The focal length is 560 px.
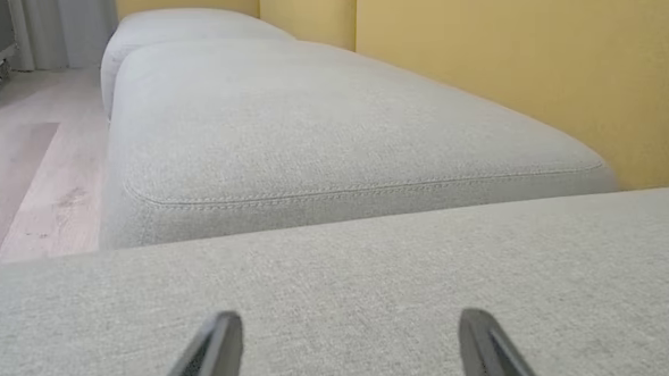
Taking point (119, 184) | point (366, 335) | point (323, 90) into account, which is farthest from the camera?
point (323, 90)

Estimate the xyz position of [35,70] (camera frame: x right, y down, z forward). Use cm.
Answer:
(-161.5, -62.4, 315.4)

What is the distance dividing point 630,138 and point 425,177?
0.966 ft

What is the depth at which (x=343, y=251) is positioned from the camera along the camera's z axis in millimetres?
285

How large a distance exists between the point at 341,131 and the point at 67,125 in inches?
69.50

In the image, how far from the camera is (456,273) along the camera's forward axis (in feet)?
0.833

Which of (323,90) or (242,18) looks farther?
(242,18)

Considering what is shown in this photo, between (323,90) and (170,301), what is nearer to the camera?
(170,301)

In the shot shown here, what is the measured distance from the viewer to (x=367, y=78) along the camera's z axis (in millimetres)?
870

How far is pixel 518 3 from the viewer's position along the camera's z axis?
879 millimetres

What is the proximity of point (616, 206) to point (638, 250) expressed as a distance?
0.101m

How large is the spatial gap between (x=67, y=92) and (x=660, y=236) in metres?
2.771

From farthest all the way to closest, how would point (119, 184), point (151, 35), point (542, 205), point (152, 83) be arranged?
point (151, 35)
point (152, 83)
point (119, 184)
point (542, 205)

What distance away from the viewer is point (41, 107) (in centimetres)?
232.8

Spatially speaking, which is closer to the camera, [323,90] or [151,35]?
[323,90]

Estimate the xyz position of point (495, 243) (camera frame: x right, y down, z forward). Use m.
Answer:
(0.087, 0.030, 0.296)

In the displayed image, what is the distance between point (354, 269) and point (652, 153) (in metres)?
0.531

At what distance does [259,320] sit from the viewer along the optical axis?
0.697ft

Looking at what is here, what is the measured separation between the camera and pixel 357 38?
5.123ft

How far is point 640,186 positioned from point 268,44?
2.656ft

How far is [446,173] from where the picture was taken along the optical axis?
1.818ft

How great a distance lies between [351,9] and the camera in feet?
5.274

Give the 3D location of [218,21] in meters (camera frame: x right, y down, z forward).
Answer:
(-0.380, -0.541, 1.949)
